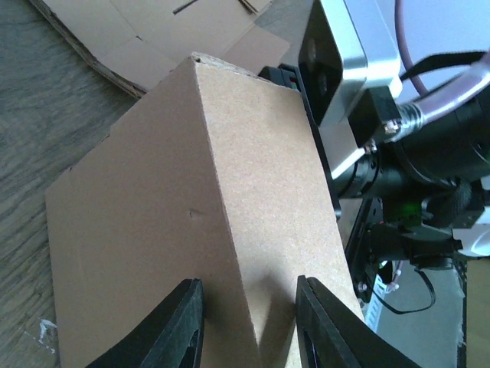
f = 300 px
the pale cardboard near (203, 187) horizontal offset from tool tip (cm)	left 1.4
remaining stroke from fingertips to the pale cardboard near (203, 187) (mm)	13
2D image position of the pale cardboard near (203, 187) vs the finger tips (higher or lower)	higher
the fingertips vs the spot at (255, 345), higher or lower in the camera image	higher
